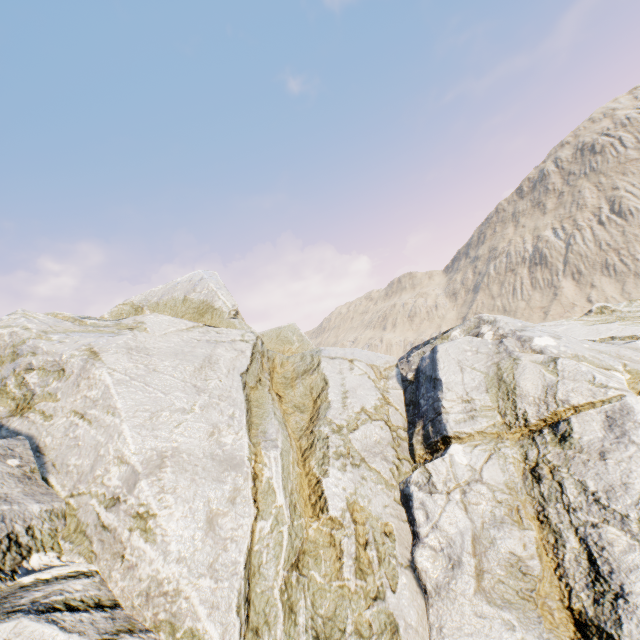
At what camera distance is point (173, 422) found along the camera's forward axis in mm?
6363

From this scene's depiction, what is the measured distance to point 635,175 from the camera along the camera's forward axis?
57.5 meters

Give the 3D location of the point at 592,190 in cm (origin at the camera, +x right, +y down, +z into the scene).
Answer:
(5418, -2575, 6362)

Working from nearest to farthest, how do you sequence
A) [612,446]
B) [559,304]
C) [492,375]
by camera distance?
[612,446], [492,375], [559,304]

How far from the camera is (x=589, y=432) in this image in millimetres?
6230

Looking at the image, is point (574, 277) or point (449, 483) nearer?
point (449, 483)

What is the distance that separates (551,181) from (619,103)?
72.3ft

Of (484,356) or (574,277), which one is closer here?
(484,356)

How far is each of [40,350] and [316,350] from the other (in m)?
7.31

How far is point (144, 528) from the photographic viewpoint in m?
4.82

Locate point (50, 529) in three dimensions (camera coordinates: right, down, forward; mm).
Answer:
(-4221, 3281, 5012)

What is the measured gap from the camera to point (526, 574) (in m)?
5.44

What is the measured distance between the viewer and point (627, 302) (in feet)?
67.5

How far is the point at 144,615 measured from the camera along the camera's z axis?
13.9ft

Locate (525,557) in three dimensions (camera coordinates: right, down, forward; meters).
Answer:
(3.57, 4.12, 5.55)

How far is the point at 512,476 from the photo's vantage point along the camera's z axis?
657 cm

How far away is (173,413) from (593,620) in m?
7.68

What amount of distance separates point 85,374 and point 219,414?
2911 millimetres

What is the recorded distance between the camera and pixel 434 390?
883 cm

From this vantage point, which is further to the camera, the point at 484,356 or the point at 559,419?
the point at 484,356

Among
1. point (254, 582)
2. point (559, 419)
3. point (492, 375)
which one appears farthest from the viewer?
point (492, 375)

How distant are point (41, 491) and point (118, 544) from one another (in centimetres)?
188

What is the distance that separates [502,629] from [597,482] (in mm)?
2920
